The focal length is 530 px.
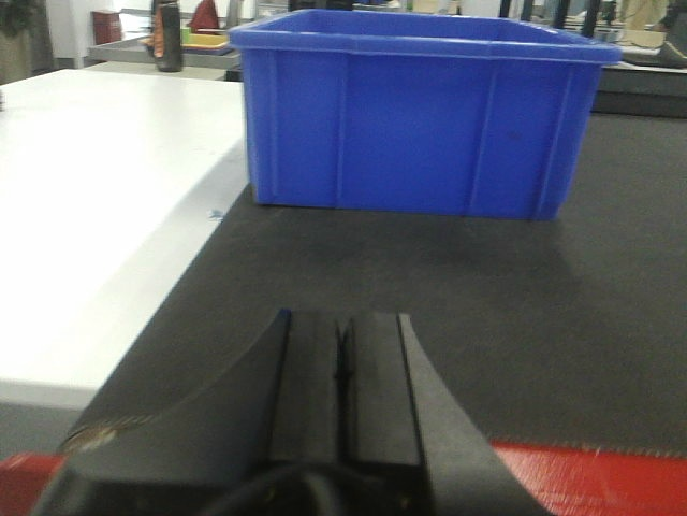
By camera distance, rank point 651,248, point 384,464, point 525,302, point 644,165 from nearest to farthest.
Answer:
point 384,464 < point 525,302 < point 651,248 < point 644,165

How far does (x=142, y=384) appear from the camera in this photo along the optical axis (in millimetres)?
306

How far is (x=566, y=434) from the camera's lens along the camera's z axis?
280 millimetres

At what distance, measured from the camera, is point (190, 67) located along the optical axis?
4.816 feet

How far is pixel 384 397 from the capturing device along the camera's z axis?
0.09 m

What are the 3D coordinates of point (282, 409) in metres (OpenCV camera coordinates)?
(-0.007, 0.027, 0.083)

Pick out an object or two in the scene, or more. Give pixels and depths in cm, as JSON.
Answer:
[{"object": "white table", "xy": [96, 194], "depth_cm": 64.0}]

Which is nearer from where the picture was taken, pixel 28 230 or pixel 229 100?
pixel 28 230

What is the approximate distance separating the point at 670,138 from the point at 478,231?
588 millimetres

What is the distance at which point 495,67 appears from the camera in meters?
0.47

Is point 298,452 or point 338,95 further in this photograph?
point 338,95

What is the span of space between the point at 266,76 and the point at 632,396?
0.37 m

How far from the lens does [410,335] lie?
0.11 m

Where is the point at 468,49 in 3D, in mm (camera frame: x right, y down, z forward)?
(119, -159, 458)

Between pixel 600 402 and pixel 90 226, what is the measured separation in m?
0.49

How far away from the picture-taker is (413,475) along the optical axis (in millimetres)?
71

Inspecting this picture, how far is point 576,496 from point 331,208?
35.5 cm

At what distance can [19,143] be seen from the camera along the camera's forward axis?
31.50 inches
